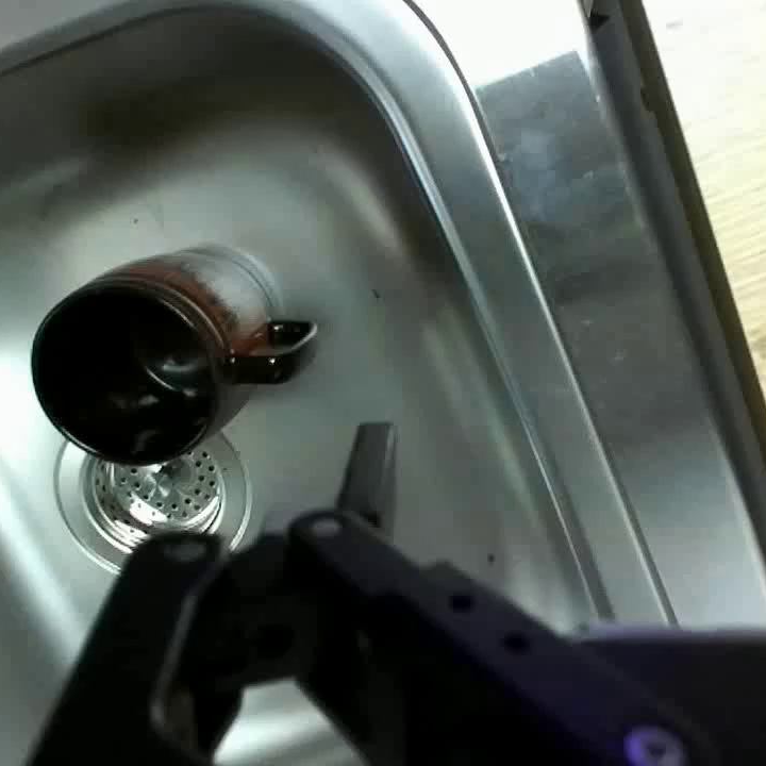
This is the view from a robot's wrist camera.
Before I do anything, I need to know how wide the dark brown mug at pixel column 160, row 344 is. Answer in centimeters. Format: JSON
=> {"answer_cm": 8.8}
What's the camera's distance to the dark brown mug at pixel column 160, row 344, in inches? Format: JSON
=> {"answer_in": 17.7}
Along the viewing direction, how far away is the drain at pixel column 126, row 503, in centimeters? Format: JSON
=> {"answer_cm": 48.1}
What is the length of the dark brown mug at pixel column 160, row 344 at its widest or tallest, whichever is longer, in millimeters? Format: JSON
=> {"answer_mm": 140}
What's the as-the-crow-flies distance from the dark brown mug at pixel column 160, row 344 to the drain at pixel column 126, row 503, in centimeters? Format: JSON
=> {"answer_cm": 10.7}
